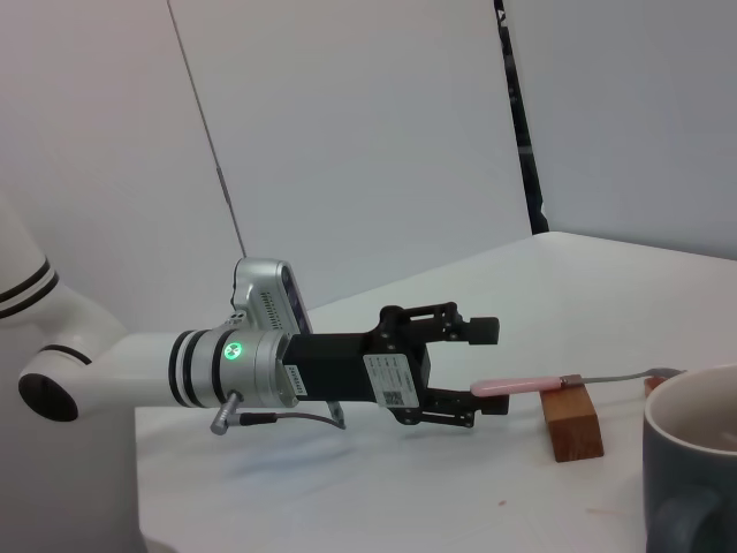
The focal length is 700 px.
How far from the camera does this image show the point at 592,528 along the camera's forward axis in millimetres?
374

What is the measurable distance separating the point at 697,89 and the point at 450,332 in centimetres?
41.0

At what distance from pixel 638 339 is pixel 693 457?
1.097ft

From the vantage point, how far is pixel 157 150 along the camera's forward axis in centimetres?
80.9

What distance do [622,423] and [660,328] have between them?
0.523 ft

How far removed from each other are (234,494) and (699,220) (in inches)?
21.60

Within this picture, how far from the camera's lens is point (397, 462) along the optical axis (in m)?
0.487

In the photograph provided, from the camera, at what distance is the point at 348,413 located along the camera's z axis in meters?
0.583

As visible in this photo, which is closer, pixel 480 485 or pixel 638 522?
pixel 638 522

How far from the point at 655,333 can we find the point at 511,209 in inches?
16.51

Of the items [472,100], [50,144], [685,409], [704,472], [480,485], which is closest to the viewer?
[704,472]

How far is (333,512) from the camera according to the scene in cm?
44.7

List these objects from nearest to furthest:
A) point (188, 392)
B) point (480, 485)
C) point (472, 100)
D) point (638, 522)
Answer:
point (638, 522), point (480, 485), point (188, 392), point (472, 100)

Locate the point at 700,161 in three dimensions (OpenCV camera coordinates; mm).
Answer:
(329, -118, 714)

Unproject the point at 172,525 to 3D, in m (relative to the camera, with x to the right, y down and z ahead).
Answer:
(-0.139, 0.169, 0.479)

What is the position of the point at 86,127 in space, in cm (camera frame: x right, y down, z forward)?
(-32.0, -16.7, 77.9)

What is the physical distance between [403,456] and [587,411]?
13.4 centimetres

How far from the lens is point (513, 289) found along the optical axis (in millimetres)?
796

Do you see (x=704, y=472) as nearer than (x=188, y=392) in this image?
Yes

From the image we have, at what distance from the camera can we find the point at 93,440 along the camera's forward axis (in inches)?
33.49

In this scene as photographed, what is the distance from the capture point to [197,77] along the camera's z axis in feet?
2.653

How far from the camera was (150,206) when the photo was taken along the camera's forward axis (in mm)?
818

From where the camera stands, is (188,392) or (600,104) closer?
(188,392)
